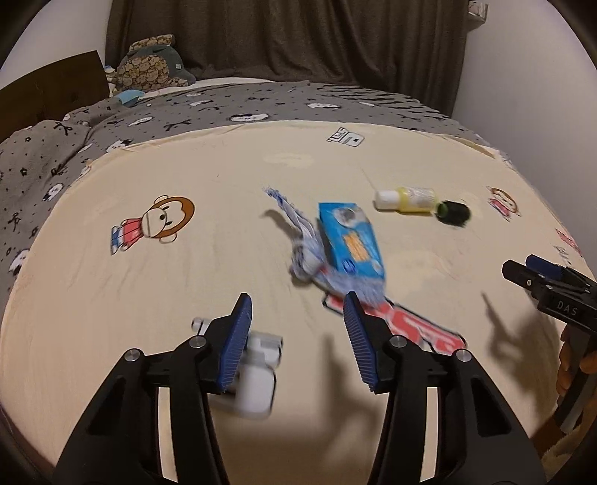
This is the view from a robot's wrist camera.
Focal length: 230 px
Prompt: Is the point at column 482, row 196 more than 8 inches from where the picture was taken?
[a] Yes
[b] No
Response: [a] Yes

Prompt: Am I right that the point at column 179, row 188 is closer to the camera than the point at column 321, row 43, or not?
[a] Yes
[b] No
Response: [a] Yes

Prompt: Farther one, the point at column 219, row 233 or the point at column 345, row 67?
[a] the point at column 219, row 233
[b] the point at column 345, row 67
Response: [b] the point at column 345, row 67

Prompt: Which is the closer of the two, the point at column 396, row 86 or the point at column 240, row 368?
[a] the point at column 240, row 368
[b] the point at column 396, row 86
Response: [a] the point at column 240, row 368

